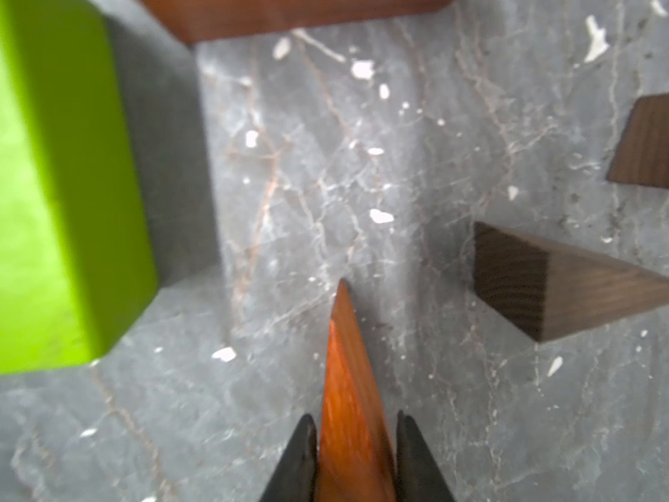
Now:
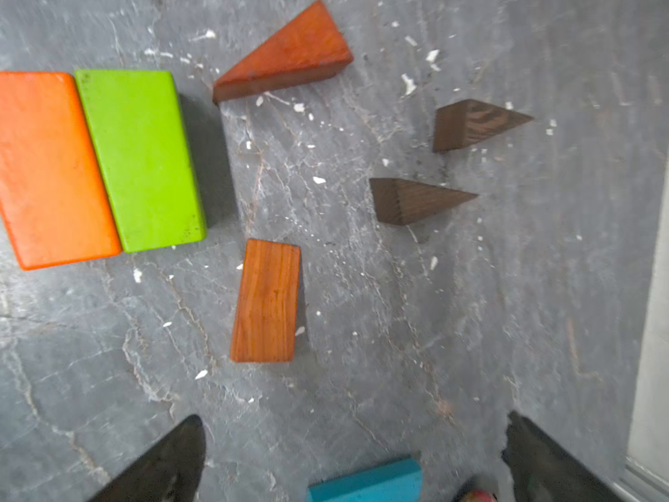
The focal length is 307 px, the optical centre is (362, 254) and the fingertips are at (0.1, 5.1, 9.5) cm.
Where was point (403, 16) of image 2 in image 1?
out of view
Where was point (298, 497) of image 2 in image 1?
out of view
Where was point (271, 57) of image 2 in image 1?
out of view
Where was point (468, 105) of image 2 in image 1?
out of view
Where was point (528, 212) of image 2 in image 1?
out of view
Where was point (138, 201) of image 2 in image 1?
out of view
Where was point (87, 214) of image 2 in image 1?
out of view
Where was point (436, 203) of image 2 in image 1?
[618, 304]
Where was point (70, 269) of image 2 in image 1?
out of view
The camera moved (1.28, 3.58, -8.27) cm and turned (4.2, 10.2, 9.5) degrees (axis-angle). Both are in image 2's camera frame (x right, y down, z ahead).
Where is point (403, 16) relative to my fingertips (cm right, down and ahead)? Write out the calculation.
Match in image 1: out of view, so can't triangulate
Depth: about 17.7 cm
Right of the camera: about 2.4 cm
Down from the camera: about -12.8 cm
Offset = (right, down, depth) - fingertips = (2.4, -12.8, 17.7) - (0.1, 5.1, 9.5) = (2.3, -17.9, 8.2) cm
Between the fingers? no
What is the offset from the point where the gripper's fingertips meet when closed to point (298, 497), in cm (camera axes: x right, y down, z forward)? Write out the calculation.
Match in image 1: out of view, so can't triangulate
Depth: about 20.9 cm
Right of the camera: about -4.4 cm
Down from the camera: about 15.5 cm
Offset = (right, down, depth) - fingertips = (-4.4, 15.5, 20.9) - (0.1, 5.1, 9.5) = (-4.5, 10.4, 11.4) cm
Between the fingers? no
